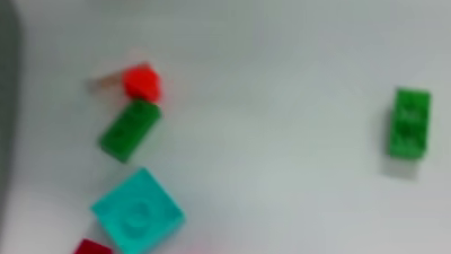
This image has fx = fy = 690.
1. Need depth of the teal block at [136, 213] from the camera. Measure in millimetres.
308 millimetres
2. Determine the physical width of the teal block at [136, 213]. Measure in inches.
1.2 inches
